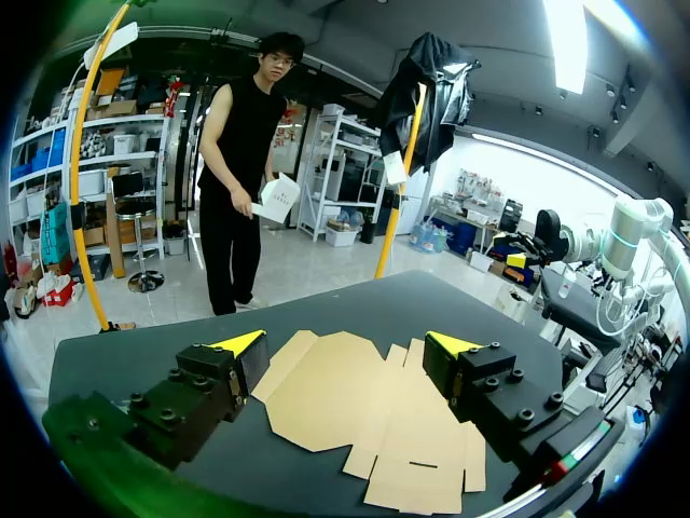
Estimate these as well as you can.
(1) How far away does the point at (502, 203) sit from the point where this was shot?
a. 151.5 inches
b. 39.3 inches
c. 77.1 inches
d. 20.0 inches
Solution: a
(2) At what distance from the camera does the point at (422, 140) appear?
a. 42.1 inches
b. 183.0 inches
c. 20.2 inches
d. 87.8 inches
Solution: a
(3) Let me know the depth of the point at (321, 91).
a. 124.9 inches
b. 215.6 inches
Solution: a
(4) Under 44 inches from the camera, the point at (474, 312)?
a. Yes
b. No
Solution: a
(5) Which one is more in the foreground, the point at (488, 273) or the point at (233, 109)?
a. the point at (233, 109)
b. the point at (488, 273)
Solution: a
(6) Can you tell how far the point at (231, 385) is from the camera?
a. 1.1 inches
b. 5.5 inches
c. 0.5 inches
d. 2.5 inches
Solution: d
